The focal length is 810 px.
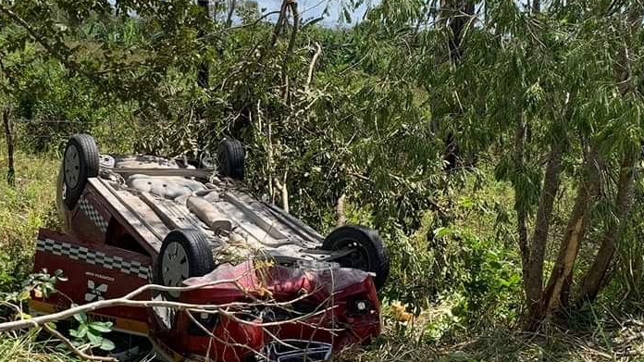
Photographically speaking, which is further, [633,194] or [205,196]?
[205,196]

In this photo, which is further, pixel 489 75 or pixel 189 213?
pixel 189 213

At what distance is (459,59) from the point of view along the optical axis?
516 cm

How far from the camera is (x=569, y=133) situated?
473 centimetres

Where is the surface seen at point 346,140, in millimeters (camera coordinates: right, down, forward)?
(229, -382, 7610)

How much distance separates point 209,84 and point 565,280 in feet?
18.2

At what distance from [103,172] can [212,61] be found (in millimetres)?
1905

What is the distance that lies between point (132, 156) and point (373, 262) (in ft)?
10.4

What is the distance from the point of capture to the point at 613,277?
6053mm

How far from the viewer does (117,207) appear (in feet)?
21.7

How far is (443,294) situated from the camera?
773cm

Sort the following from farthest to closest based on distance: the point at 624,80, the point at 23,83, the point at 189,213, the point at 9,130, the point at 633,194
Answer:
the point at 9,130 → the point at 23,83 → the point at 189,213 → the point at 633,194 → the point at 624,80

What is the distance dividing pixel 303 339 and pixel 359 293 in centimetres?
58

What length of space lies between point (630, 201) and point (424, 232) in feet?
11.3

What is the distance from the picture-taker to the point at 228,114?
9.20 m

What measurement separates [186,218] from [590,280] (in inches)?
124

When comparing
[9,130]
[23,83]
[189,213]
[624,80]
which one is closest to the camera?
[624,80]

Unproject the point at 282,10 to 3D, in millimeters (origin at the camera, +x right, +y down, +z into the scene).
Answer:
(-436, -1885, 8947)

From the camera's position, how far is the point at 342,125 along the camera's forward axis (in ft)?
21.5

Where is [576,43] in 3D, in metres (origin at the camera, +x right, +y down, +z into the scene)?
(1.38, -0.74, 4.45)

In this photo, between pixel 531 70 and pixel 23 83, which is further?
pixel 23 83

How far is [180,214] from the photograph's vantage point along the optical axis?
6.67 metres

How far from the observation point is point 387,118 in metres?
5.50
